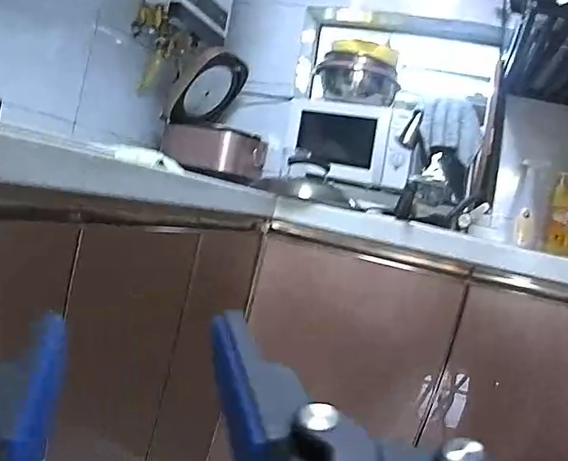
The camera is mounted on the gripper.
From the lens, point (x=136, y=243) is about 613 mm away.
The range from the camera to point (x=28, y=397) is 83 mm.
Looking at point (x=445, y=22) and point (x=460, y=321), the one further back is point (x=445, y=22).
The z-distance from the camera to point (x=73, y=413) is 567 mm.
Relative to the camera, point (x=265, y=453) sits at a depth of 82 mm.
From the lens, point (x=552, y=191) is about 1359 mm away.
